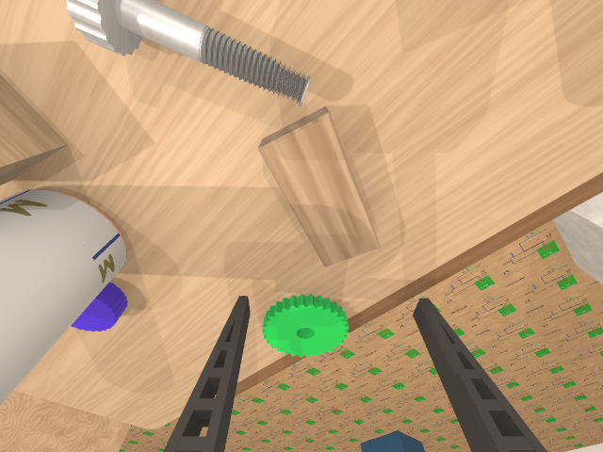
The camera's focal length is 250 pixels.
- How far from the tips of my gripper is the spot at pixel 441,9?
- 12.7 cm
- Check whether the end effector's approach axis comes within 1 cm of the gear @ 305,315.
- No
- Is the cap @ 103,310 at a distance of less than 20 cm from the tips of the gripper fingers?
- Yes
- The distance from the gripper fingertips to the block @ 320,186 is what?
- 6.9 cm
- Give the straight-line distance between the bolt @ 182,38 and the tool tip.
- 12.5 cm
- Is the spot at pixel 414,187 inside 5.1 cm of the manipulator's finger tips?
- No
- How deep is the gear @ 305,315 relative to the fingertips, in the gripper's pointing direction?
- 0.8 cm
